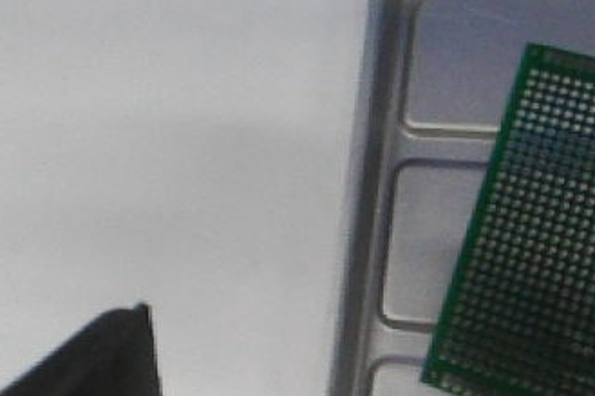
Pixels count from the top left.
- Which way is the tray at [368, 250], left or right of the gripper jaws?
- left
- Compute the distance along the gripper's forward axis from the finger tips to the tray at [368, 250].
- roughly 8.2 cm
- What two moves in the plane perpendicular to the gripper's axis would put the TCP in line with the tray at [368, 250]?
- left by 1.5 cm and down by 2.9 cm
